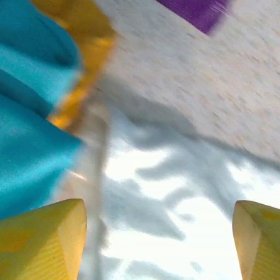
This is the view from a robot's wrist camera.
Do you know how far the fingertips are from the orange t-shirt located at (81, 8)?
Approx. 12.2 cm.
